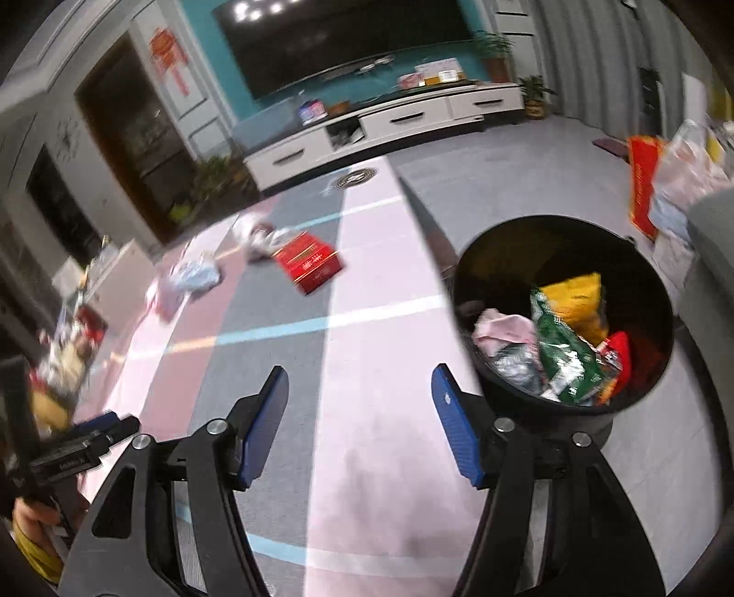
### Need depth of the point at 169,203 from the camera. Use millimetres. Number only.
2644

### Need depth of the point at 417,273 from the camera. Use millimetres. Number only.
268

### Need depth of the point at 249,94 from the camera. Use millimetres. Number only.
1528

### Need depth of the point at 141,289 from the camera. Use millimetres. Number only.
491

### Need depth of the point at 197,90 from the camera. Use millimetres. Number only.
1409

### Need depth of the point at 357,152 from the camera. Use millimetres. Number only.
1700

